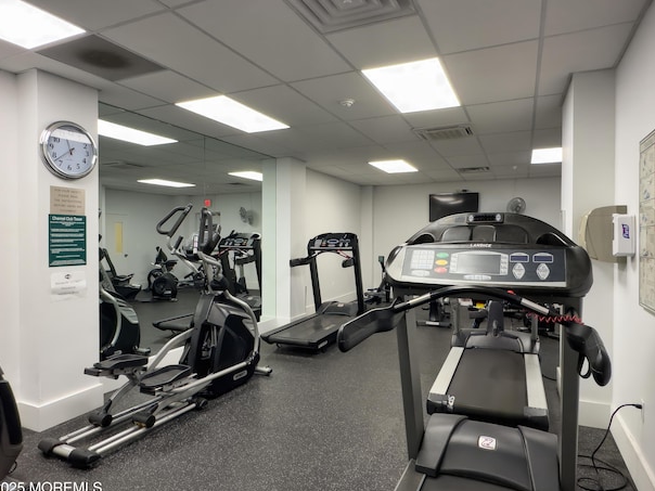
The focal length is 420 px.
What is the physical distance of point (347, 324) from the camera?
1343 millimetres

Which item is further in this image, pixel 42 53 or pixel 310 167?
pixel 310 167

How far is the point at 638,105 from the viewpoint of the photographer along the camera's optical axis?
2.35 m

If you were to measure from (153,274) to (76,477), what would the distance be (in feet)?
11.1

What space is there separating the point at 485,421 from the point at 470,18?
235 centimetres

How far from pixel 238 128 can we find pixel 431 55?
245 cm

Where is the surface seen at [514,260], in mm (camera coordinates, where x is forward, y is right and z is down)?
(1520, 684, 56)

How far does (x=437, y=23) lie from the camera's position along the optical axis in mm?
2323

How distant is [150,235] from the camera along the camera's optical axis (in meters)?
4.85

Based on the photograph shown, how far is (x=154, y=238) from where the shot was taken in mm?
4881

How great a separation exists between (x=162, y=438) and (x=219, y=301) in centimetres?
121

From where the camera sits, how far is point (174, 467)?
8.10 feet

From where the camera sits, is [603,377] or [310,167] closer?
[603,377]

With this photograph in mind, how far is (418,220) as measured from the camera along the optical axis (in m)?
8.92

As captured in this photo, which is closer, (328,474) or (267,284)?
(328,474)

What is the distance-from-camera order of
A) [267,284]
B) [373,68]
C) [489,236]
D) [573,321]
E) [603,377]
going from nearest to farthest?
[603,377], [573,321], [489,236], [373,68], [267,284]

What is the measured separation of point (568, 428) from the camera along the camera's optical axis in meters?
1.62

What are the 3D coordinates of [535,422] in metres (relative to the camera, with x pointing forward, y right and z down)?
(2.46, 1.24, 1.05)

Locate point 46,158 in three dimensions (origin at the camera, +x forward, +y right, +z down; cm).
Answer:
(293, -198, -61)

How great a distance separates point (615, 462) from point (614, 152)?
199 cm

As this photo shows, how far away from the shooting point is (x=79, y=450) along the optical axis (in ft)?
8.07

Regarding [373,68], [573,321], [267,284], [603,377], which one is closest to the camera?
[603,377]

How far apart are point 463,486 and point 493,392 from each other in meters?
1.22
